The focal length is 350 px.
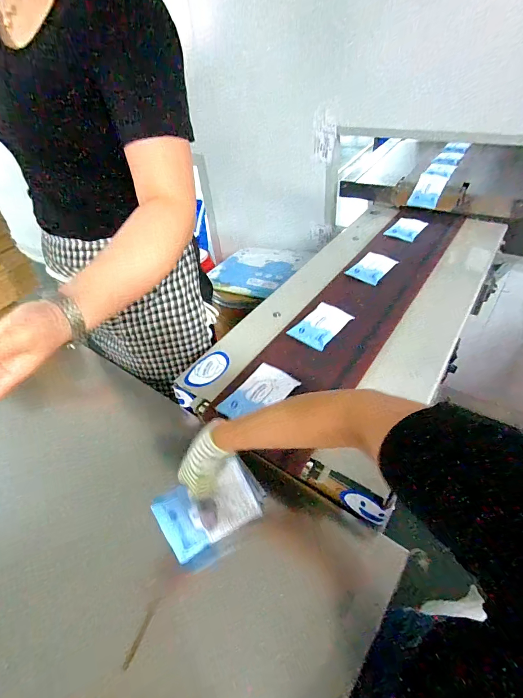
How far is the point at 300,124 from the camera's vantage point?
150.2 centimetres

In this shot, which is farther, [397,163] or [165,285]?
[397,163]

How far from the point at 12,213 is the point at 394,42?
4.451ft

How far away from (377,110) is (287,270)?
67.3 cm

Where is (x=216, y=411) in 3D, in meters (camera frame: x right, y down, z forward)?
(-0.079, 0.109, 0.608)

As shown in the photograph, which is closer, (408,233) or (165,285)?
(165,285)

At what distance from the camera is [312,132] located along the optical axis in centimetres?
147.2

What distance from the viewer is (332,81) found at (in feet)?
4.369

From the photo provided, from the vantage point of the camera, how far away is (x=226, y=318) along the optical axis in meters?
1.521

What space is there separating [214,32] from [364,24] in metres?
0.767

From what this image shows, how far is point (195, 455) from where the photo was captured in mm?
487

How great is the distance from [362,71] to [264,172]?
24.07 inches

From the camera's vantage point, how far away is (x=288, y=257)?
1646 millimetres

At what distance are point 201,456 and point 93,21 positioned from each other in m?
0.625

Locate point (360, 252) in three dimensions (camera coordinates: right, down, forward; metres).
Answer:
(0.317, -0.308, 1.124)

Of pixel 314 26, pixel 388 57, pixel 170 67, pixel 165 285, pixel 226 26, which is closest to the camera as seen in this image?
pixel 170 67

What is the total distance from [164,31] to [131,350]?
0.564m

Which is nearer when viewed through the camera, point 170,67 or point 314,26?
point 170,67

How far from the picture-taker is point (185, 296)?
2.419 feet

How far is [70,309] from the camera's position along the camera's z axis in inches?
14.92

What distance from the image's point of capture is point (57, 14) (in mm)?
485

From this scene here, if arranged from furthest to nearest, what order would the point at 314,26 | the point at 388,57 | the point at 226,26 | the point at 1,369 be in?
the point at 226,26 → the point at 314,26 → the point at 388,57 → the point at 1,369

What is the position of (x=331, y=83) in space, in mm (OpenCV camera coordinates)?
(266, -1012, 1337)
